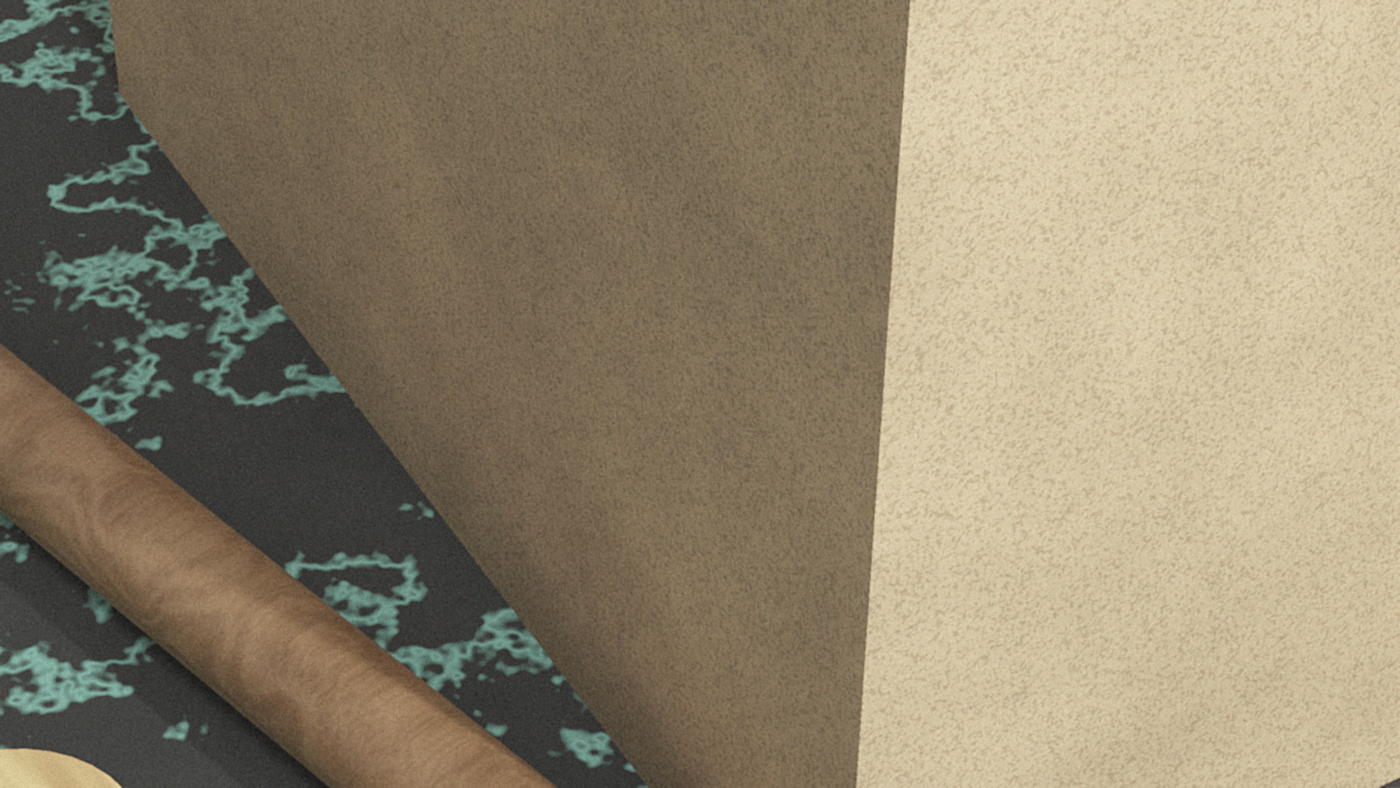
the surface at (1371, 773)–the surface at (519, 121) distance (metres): 0.195
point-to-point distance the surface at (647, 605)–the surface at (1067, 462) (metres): 0.103
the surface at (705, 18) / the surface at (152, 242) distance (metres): 0.267
